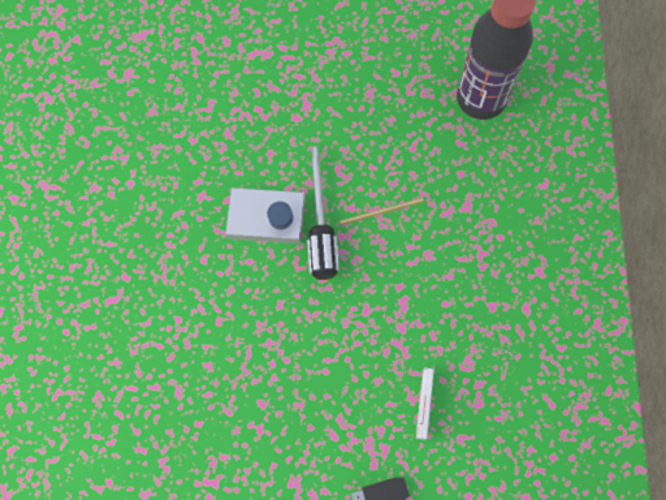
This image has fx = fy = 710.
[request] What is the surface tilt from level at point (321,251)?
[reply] Approx. 5 degrees
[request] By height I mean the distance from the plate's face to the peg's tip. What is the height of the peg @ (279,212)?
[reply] Approx. 1.3 cm
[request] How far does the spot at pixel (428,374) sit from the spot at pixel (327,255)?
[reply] Approx. 12.5 cm
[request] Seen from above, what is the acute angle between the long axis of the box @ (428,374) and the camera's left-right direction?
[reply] Approx. 82 degrees
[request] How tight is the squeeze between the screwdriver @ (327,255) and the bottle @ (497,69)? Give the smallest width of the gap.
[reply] Approx. 13.5 cm
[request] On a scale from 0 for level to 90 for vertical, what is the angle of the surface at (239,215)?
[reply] Approx. 0 degrees
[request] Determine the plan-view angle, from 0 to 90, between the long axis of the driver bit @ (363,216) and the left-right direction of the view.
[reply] Approx. 16 degrees
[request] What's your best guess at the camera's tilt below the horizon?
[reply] Approx. 73 degrees
